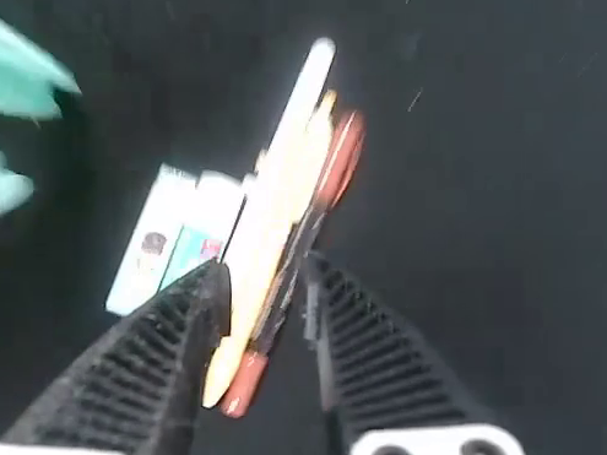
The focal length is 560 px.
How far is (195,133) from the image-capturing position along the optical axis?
9.33 inches

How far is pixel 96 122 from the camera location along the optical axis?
227 mm

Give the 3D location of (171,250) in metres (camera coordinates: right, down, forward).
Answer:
(-0.054, 0.010, 0.228)

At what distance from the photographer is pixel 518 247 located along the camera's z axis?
272 mm

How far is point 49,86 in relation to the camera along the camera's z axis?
208 millimetres

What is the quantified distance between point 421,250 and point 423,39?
102 mm

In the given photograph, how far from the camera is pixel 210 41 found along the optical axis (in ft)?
0.79

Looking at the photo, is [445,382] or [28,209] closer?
[445,382]

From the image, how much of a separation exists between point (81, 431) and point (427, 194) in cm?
20.6

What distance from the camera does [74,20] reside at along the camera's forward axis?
0.744 ft

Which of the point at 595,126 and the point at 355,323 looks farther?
the point at 595,126

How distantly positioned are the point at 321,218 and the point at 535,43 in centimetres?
14.7

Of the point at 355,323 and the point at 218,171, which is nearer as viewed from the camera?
the point at 355,323

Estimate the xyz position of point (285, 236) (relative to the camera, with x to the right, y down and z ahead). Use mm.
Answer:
(-8, 4, 241)

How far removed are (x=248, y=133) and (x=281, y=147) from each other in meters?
0.02

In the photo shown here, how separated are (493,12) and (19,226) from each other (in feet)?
0.80

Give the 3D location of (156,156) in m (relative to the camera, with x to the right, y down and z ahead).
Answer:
(-0.062, -0.030, 0.232)

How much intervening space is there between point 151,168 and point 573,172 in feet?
0.67

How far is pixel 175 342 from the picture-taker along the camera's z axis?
0.353ft

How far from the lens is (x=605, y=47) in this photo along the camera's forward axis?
296 millimetres

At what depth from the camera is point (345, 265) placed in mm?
249
